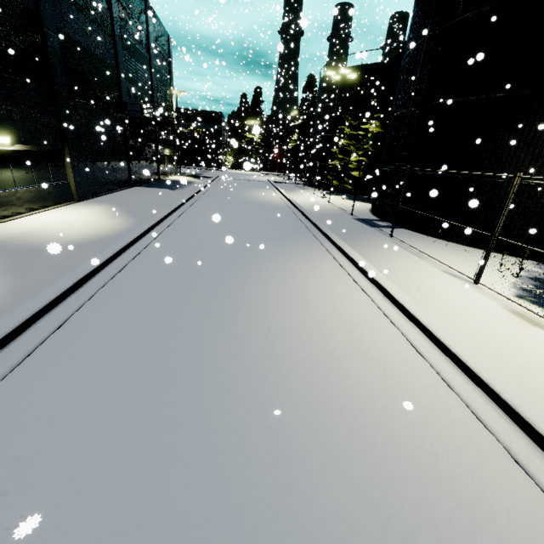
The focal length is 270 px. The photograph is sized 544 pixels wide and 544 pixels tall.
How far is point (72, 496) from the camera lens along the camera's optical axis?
2.56 meters

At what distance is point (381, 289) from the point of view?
7.20 metres

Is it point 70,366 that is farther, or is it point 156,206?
point 156,206

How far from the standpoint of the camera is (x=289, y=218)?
51.6 feet

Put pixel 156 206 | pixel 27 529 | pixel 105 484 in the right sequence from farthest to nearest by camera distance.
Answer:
pixel 156 206 > pixel 105 484 > pixel 27 529

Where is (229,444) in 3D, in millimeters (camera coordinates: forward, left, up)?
(3146, 497, -2001)

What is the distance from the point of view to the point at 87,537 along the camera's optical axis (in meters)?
2.31

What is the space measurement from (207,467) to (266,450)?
2.17 ft

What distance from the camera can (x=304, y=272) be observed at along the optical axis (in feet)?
27.2

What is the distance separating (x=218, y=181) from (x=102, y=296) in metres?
30.7

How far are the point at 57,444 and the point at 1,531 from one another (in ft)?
2.47

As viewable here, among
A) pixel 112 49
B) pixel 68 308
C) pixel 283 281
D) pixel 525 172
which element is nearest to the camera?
pixel 68 308

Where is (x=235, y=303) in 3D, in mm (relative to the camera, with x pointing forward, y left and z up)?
(6176, 840, -724)

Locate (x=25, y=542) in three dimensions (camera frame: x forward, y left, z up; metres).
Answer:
(2.26, 2.04, -2.25)

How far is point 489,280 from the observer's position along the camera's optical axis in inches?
335

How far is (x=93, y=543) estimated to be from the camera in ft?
7.47

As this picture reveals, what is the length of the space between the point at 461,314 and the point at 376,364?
3622 millimetres

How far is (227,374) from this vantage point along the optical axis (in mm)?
4148

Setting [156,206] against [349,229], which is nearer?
[349,229]

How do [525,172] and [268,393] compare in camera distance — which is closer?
[268,393]

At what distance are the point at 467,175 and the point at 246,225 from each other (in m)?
10.2

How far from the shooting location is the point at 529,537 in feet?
8.35

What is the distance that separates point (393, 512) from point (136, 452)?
273 cm
